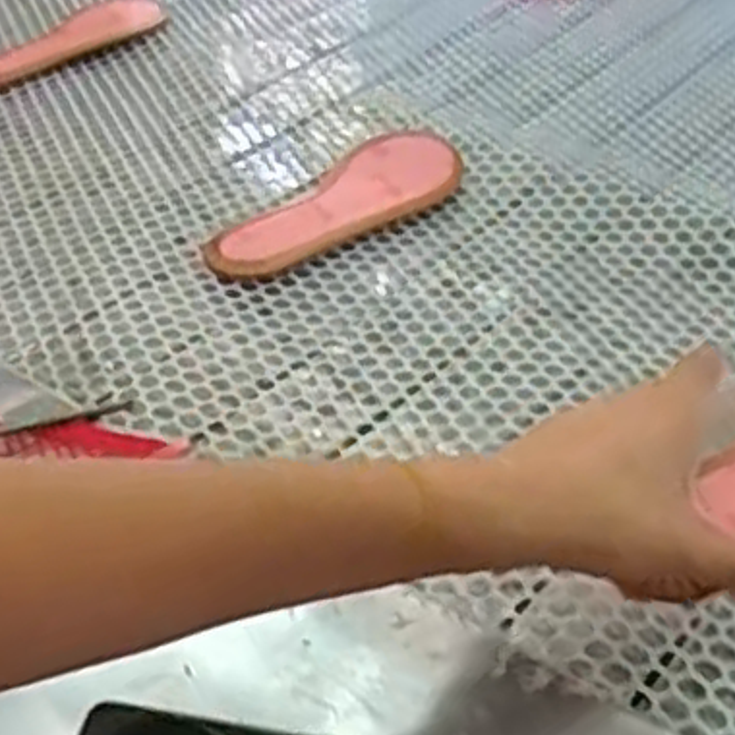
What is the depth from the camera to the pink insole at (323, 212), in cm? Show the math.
Edge pixels: (203, 258), (455, 148)
True span across the line of sight ≈ 18.4 cm
Span in pixels = √((455 - 203)² + (258 - 148)²) = 275 px
Focal length ≈ 1190 px
Distance = focal length · true span / span in pixels = 1190 · 18.4 / 275 = 79.6 cm
